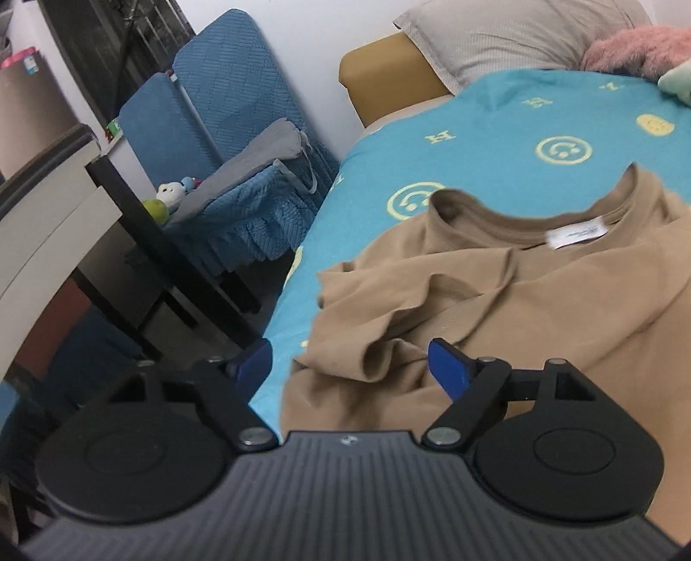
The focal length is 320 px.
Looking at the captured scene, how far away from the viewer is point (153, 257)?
0.550 m

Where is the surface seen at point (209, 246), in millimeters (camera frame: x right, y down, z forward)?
(-411, -62, 867)

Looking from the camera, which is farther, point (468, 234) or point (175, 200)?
point (175, 200)

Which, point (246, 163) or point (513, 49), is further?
point (246, 163)

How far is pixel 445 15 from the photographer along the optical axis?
1.808 feet

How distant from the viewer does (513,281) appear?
0.608ft

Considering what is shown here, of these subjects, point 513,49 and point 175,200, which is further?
point 175,200

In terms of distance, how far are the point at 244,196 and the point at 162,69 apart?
3.011 ft

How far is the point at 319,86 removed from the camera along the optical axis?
0.910 metres

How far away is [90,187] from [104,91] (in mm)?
1306

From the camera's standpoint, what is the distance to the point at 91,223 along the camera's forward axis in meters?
0.411

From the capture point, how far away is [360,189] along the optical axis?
0.463m

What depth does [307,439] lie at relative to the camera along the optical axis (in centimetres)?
5.6

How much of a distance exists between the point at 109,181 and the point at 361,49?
722 millimetres

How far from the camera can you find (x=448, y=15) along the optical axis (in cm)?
54.8

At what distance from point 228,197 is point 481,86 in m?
0.626

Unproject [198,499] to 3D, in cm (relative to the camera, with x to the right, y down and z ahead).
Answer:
(-2.4, 3.7, 3.7)
